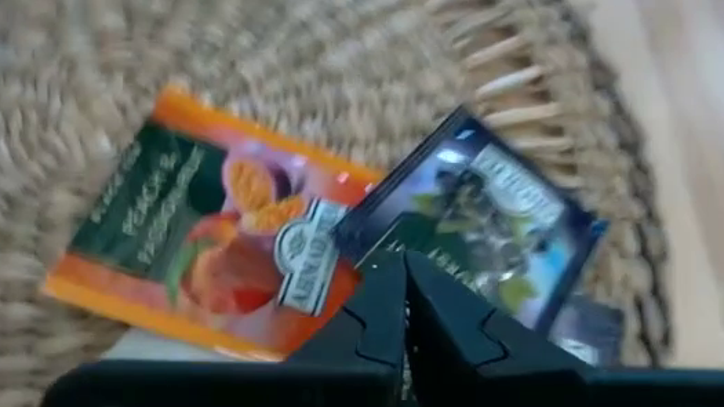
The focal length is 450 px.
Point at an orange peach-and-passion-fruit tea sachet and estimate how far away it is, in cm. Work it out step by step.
Position in the image: (200, 260)
Endpoints: (178, 339), (265, 128)
Apparent span = √((265 − 178)² + (339 − 128)²) = 228 px
True span ≈ 6.6 cm
Depth = focal length × true span ÷ apparent span = 450 × 6.6 ÷ 228 = 13.0 cm
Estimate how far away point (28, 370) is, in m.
0.10
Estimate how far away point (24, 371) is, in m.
0.10
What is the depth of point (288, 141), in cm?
14.1
